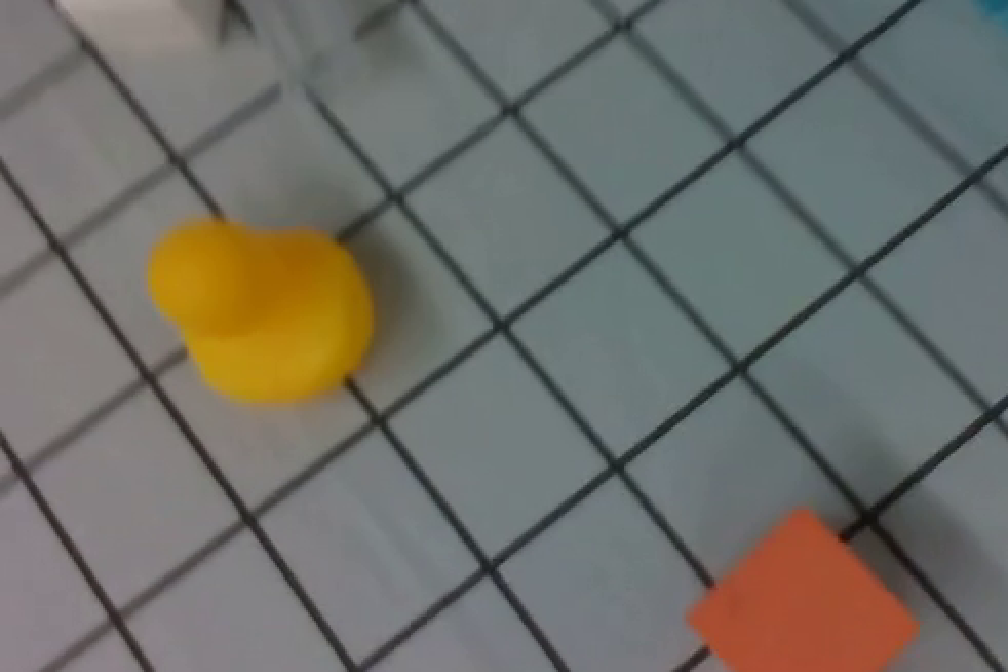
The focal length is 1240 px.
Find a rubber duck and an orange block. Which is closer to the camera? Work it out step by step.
Rubber duck: pixel (272, 307), depth ≈ 30.7 cm
Orange block: pixel (801, 619), depth ≈ 27.0 cm
Compare the depths: 27.0 < 30.7
Closer: orange block
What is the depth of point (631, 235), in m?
0.34
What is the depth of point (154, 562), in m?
0.32
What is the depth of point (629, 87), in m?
0.35
